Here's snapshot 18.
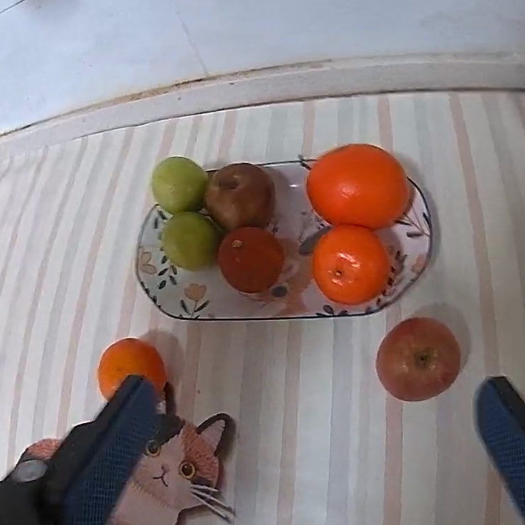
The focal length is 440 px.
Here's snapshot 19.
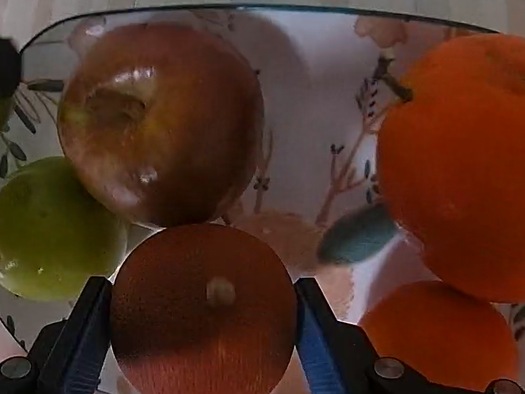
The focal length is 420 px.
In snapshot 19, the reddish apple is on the left.
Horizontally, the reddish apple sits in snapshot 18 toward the right.
